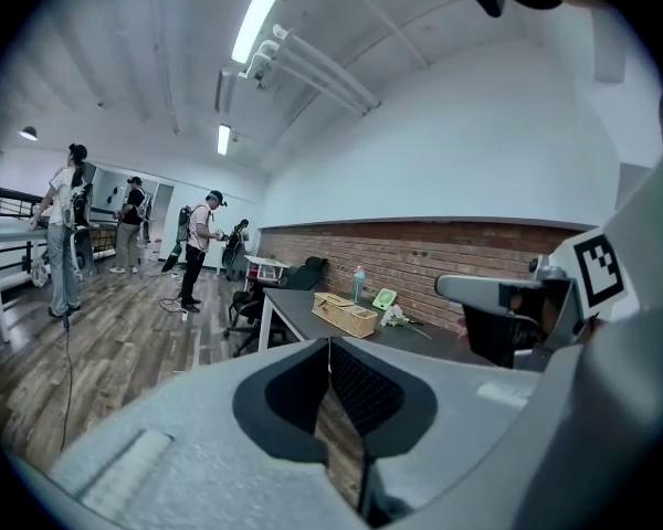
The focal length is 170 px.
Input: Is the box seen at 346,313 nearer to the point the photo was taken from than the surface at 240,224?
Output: yes
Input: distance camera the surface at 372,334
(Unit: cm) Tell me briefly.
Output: The depth of the surface at 372,334 is 72 cm.
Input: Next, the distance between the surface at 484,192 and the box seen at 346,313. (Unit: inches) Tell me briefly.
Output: From the surface at 484,192 to the box seen at 346,313 it is 39 in.
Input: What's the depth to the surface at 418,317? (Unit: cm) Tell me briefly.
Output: In camera coordinates, the surface at 418,317 has a depth of 105 cm.
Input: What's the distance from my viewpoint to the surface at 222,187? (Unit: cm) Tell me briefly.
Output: Seen from the camera, the surface at 222,187 lies at a depth of 391 cm.
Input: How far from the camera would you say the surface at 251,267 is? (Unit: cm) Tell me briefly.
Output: The z-distance from the camera to the surface at 251,267 is 336 cm.
